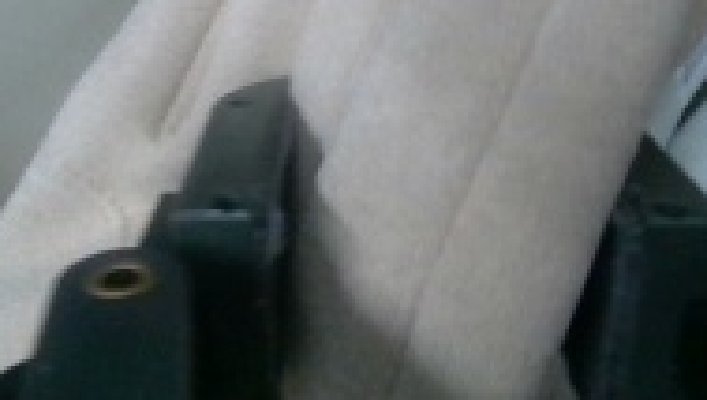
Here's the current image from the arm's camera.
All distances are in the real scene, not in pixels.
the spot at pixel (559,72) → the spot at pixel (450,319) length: 0.025m
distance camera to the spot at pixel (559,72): 0.073m
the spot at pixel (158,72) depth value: 0.117m
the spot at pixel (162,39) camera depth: 0.118m
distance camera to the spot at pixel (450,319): 0.077m
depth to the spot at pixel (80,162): 0.119m
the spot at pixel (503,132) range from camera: 0.074m
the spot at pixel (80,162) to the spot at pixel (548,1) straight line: 0.075m
